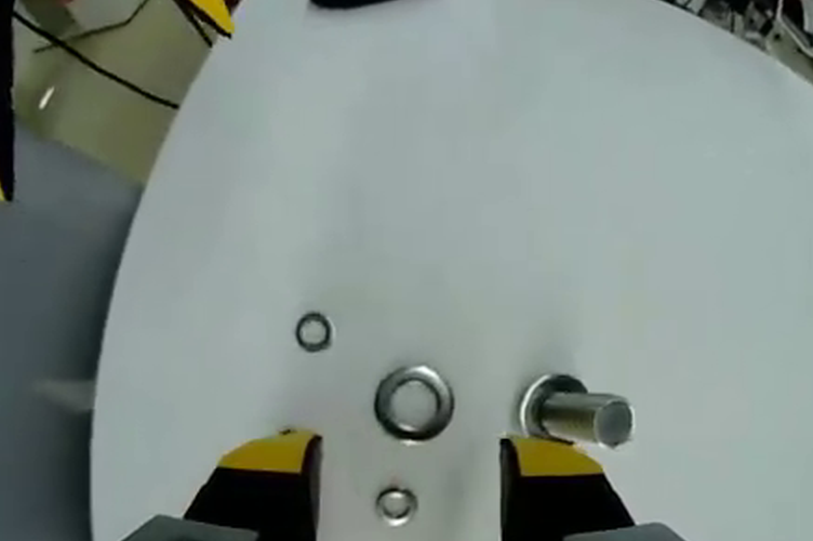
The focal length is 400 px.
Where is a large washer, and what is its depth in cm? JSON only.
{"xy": [415, 402], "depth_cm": 17.4}
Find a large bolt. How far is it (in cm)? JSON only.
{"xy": [575, 417], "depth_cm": 12.0}
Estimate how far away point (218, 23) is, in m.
0.123
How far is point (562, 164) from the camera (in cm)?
20.7
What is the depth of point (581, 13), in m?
0.248
